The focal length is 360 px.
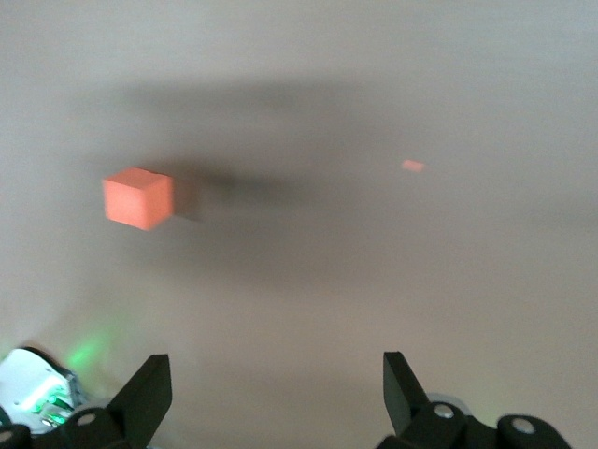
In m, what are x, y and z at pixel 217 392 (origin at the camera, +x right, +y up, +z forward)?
(-0.150, -0.297, 0.642)

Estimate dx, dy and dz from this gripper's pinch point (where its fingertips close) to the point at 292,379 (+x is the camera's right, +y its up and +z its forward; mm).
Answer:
(-3, -186, 414)

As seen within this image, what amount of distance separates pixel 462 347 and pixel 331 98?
37.5 centimetres

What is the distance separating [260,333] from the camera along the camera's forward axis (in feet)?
1.811

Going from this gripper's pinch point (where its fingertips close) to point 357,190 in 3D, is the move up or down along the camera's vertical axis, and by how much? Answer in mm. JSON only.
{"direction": "up", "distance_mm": 101}

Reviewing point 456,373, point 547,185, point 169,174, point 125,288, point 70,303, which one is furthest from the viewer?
point 70,303

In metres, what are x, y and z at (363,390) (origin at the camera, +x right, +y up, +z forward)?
(0.095, -0.253, 0.554)

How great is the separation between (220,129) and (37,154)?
28.2cm

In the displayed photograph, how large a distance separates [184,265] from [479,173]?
0.403 meters

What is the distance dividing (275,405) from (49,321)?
451 mm

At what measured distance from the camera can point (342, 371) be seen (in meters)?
0.547

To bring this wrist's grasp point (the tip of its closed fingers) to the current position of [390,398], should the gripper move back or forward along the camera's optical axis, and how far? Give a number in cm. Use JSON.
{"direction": "back", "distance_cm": 3.0}

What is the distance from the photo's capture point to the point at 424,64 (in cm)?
34.7

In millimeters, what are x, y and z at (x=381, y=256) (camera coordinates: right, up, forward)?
(101, -39, 454)

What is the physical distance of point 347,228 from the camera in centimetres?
44.4

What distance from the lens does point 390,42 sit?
0.344 meters

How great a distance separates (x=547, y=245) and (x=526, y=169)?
0.100 meters

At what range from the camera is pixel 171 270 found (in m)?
0.536

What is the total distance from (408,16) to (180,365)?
61.5cm

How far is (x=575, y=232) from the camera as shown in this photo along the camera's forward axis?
15.57 inches

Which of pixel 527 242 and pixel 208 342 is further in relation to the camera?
pixel 208 342

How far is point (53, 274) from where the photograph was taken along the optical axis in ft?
1.977

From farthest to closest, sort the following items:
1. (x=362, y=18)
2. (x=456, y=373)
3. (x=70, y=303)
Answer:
(x=70, y=303), (x=456, y=373), (x=362, y=18)

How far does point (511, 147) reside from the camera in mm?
368

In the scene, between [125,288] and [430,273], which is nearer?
[430,273]

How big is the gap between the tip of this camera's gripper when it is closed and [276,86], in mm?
302

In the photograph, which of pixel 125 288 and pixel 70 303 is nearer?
pixel 125 288
